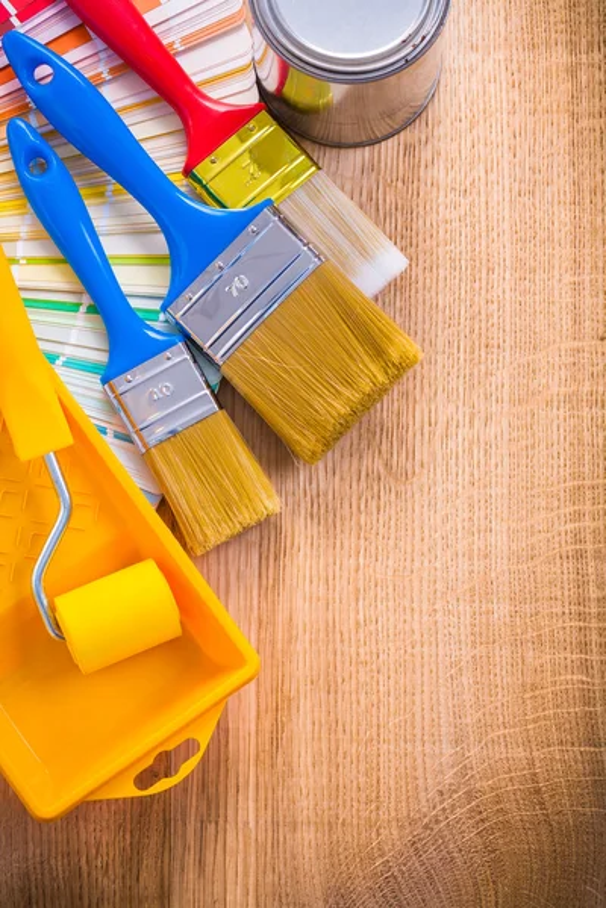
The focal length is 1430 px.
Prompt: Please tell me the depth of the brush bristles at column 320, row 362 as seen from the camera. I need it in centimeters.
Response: Roughly 66.6 cm

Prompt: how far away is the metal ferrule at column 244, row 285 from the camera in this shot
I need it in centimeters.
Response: Roughly 66.8 cm

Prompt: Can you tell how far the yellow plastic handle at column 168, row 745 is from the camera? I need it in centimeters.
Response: Roughly 64.4 cm

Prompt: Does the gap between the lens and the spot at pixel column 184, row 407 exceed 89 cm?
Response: No

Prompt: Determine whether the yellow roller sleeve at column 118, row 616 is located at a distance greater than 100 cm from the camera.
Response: No

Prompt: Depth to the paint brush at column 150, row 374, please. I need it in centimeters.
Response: Roughly 67.2 cm

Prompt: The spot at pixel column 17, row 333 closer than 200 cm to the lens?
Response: Yes

